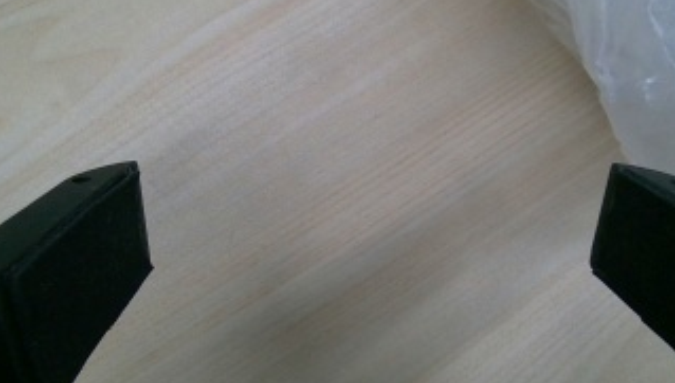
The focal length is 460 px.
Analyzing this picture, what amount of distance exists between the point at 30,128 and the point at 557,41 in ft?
0.55

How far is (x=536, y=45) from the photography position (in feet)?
0.48

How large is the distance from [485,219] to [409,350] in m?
0.04

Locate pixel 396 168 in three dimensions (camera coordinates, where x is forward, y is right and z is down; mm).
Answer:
(139, 18, -7)

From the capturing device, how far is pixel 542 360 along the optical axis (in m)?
0.13

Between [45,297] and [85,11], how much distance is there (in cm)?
11.7

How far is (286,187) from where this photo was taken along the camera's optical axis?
0.447 ft

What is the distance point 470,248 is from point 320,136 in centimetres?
5.6

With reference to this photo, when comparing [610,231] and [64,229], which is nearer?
[64,229]

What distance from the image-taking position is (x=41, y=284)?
0.06 metres

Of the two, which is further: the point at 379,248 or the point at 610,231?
the point at 379,248

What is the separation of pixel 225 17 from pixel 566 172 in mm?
117

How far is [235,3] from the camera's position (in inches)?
5.77

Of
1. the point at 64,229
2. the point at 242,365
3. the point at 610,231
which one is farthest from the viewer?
the point at 242,365

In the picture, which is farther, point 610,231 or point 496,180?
point 496,180

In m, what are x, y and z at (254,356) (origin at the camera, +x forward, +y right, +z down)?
(0.127, -0.023, 0.045)

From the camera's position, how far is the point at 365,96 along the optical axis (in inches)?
5.60

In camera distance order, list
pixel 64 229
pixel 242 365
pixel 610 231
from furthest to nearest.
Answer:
pixel 242 365
pixel 610 231
pixel 64 229

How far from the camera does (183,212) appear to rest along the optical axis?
13.4 centimetres

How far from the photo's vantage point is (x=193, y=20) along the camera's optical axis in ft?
0.47

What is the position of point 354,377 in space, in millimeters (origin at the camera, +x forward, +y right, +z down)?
(127, 5, 51)

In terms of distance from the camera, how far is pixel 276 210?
13.5 cm

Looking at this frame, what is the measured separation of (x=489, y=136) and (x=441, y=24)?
0.04 meters
